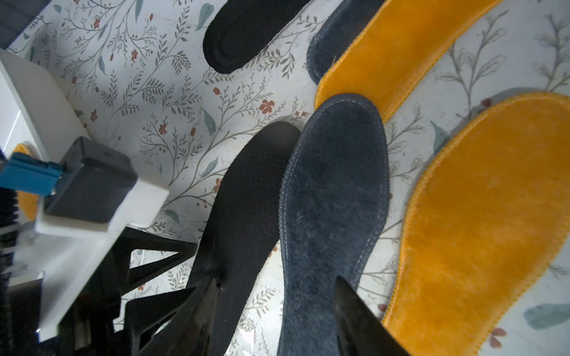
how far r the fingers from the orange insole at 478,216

Around 5.5 inches

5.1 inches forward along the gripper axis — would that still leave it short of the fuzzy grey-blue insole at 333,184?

Nope

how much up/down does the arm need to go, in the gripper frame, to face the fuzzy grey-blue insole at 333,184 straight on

Up 0.4 inches

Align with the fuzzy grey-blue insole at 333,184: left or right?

Right

